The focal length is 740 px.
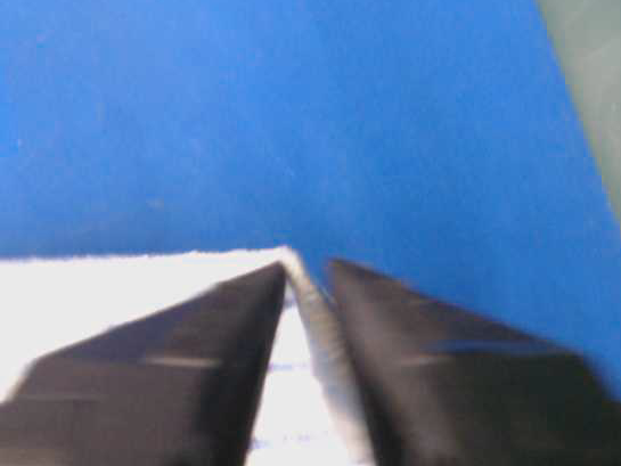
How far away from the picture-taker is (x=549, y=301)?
271 mm

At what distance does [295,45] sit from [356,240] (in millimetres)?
83

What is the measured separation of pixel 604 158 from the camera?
0.952 ft

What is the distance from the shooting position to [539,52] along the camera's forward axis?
30.5cm

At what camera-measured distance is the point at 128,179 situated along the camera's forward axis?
0.265 m

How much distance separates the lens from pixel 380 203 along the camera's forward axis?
275 millimetres

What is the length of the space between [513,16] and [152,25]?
148mm

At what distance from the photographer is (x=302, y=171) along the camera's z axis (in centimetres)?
27.5

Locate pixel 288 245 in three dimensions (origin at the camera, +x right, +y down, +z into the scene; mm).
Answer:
(-8, 4, 265)

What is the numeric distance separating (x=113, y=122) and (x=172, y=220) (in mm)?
44

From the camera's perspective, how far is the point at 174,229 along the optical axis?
26.2 cm

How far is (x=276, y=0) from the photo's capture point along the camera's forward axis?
0.297 metres

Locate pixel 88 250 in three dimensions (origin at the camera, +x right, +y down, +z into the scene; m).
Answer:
(-0.076, 0.006, 0.255)

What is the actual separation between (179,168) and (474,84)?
0.399ft

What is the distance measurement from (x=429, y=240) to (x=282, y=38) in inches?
3.87

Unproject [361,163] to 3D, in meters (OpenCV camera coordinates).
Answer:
(0.019, -0.026, 0.279)

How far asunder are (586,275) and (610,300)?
0.013 metres

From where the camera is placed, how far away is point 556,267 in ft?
0.905
